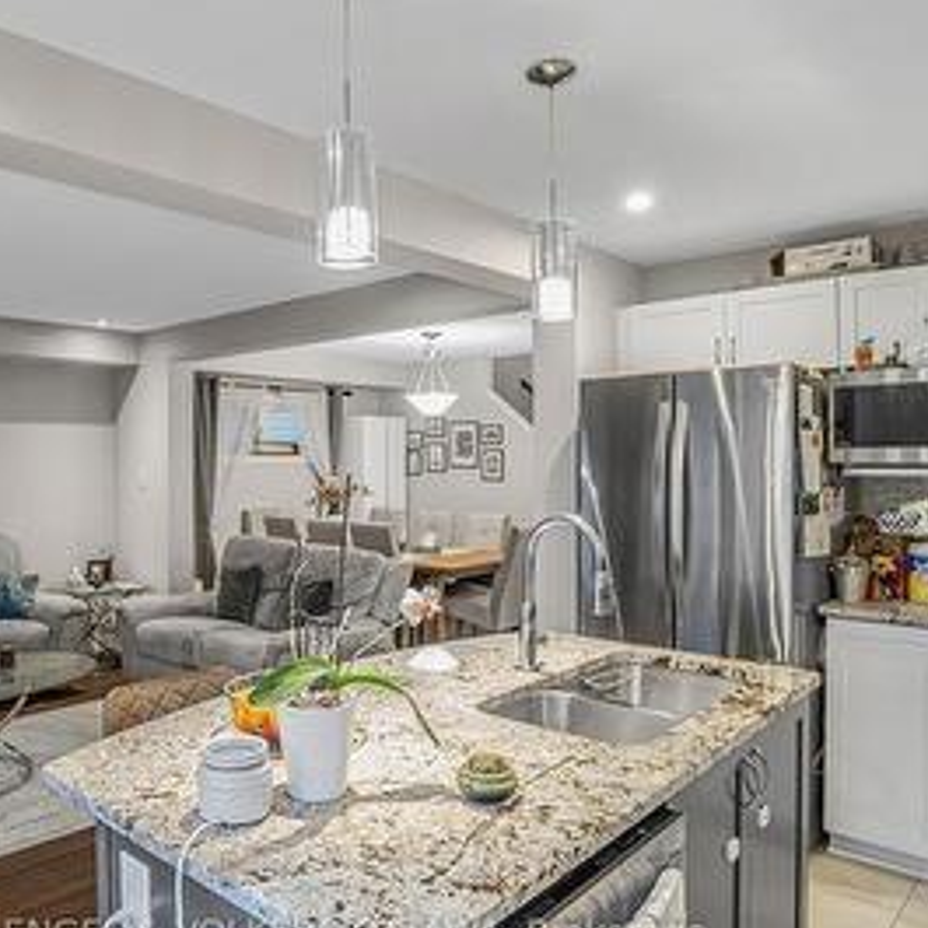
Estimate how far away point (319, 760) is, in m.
1.414
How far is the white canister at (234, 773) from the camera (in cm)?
133.0
